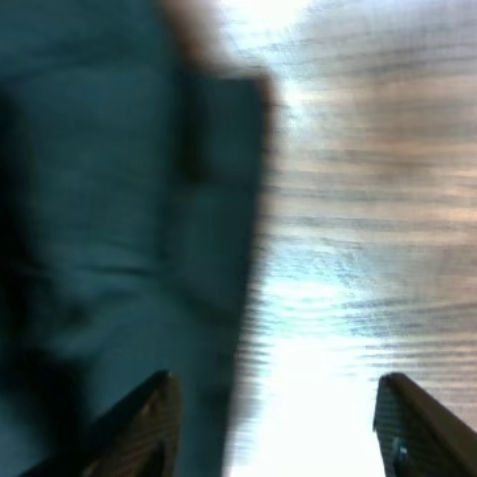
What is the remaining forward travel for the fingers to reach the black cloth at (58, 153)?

The along-axis distance from the fingertips to the black cloth at (58, 153) works out to 7.8 cm.

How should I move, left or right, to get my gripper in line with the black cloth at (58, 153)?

Horizontally, the black cloth at (58, 153) is offset from the gripper to the left.

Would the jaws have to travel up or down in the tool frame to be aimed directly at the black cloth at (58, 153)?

To aim directly at the black cloth at (58, 153), the end effector must shift, in its own frame, up.

